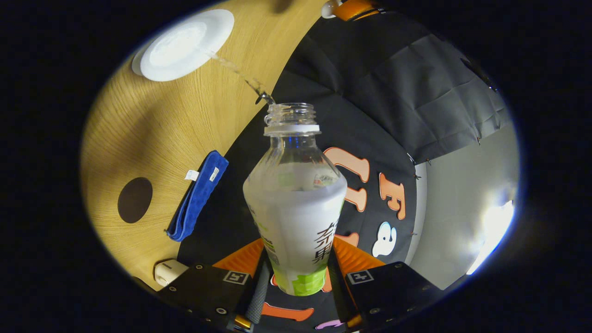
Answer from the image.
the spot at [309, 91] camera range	605 mm
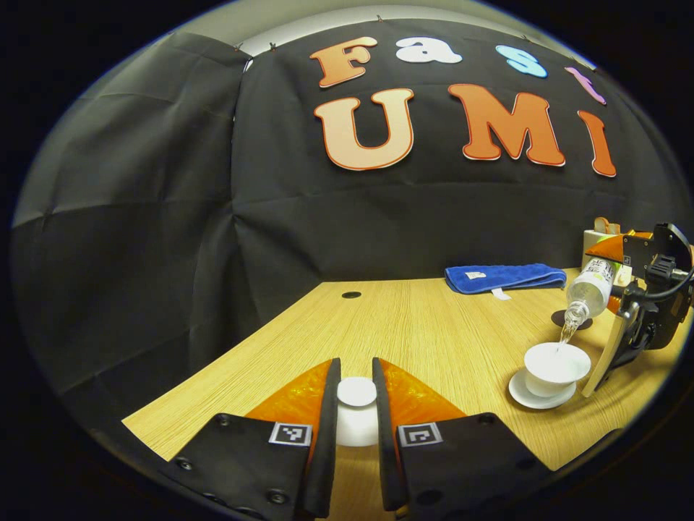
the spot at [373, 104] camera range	555 mm
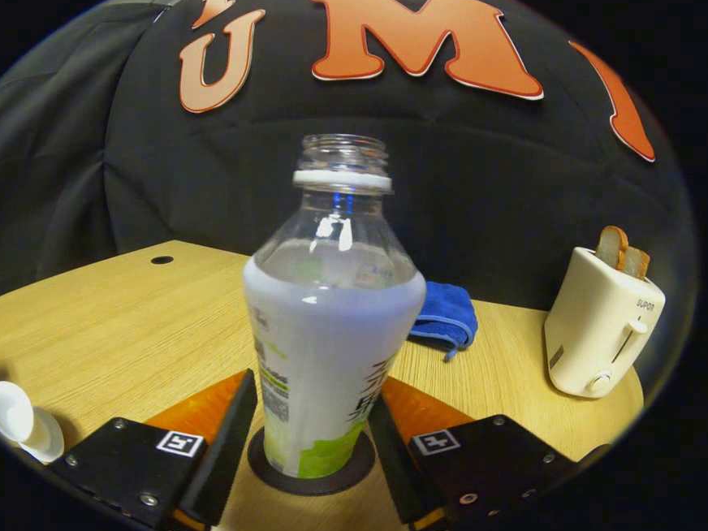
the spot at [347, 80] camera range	309 mm
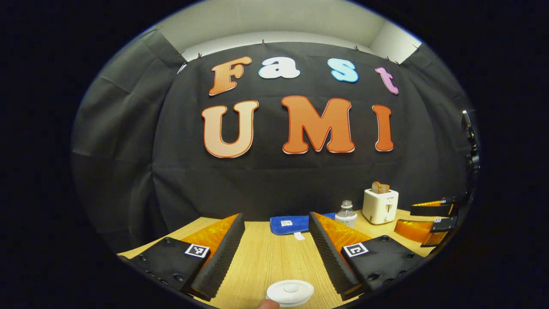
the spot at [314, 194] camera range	611 mm
